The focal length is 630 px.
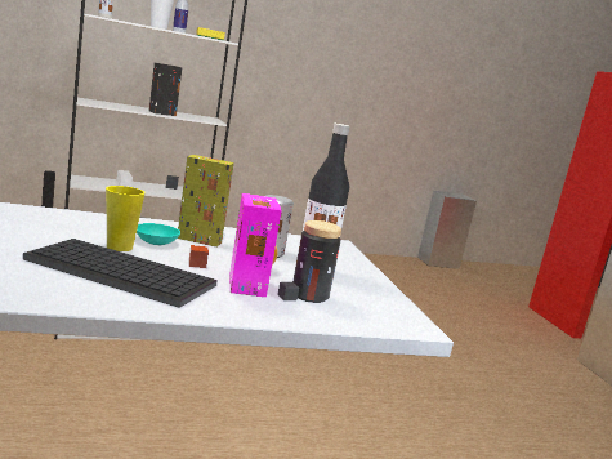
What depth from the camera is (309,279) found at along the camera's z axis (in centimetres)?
110.2

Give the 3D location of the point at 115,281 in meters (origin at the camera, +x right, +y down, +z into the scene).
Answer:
(-0.307, 0.084, 1.015)

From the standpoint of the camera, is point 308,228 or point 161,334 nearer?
point 161,334

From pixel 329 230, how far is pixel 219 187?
0.32 m

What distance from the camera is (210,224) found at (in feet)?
4.36

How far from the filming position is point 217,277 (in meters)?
1.15

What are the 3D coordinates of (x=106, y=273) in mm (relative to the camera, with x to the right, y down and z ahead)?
(-325, 73, 1030)

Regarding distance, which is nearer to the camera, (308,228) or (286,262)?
(308,228)

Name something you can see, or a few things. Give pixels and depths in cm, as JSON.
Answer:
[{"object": "cup", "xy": [123, 215], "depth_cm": 117.5}, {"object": "keyboard", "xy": [123, 271], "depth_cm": 105.2}, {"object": "box", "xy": [254, 245], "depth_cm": 107.4}, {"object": "jar", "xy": [317, 261], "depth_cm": 109.3}]

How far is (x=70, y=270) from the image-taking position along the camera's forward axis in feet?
3.41

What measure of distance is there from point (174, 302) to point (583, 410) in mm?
2184

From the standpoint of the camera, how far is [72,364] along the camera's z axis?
2218 mm

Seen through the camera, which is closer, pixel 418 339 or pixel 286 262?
pixel 418 339

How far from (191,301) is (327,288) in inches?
9.63

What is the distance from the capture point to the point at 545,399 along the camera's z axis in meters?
2.63

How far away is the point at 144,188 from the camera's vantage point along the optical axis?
94.89 inches

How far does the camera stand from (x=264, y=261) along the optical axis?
3.556ft

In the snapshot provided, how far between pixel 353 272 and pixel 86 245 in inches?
21.11
